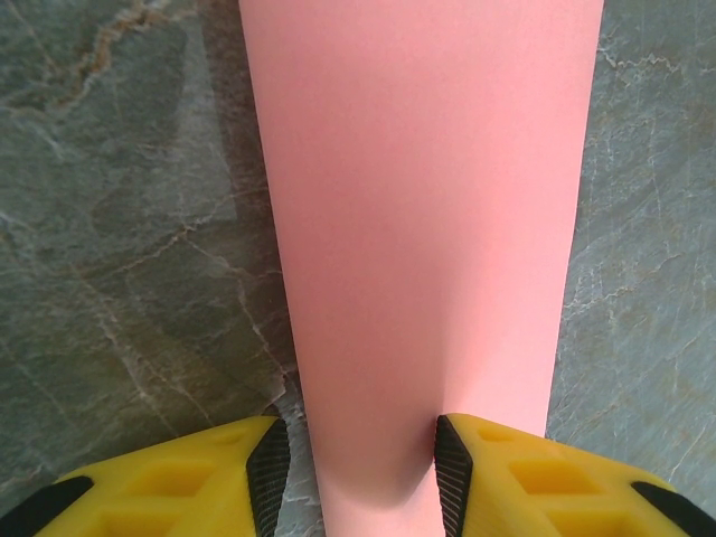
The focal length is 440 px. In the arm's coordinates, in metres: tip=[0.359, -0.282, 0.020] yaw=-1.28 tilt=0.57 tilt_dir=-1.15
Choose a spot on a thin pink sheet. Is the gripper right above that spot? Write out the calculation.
Thin pink sheet: at (423, 122)
Spot straight below the gripper: (358, 432)
Gap right in the image: about 0.015 m
Gap up in the image: about 0.062 m
Image right, in the arm's axes = (cos(yaw), sin(yaw)) = (cos(-1.28), sin(-1.28)) = (0.287, -0.958)
Image up, in the arm's axes = (-sin(yaw), cos(yaw)) = (0.958, 0.287)
Move = gap right * image right + gap up * image up = 0.015 * (0.287, -0.958) + 0.062 * (0.958, 0.287) = (0.064, 0.003) m
Goal = tip + move = (0.359, -0.282) + (0.064, 0.003) = (0.423, -0.279) m
Length of the move = sqrt(0.064^2 + 0.003^2) = 0.064 m
Lined up (within 0.02 m)? 0.064 >= 0.02, so no
